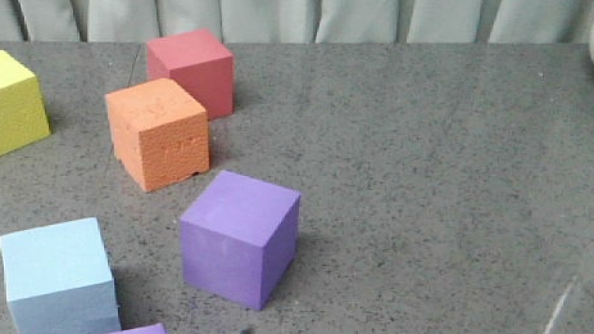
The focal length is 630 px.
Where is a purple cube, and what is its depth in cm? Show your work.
Pixel: (240, 226)
Opposite edges: (218, 294), (256, 179)
Apparent size = √((256 - 218)² + (294 - 179)²) = 121 px
Physical size ≈ 8.2 cm
Depth = focal length × physical size / apparent size = 630 × 8.2 / 121 = 42.7 cm
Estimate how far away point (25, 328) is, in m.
0.369
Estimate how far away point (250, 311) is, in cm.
42.4
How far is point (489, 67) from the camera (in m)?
0.658
